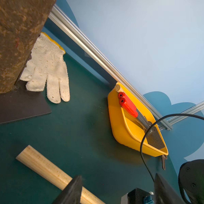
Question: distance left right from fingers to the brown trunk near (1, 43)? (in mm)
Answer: left 128 millimetres

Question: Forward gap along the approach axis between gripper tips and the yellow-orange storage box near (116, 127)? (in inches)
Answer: 8.5 inches

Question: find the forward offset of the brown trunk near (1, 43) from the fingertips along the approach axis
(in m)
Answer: 0.081 metres

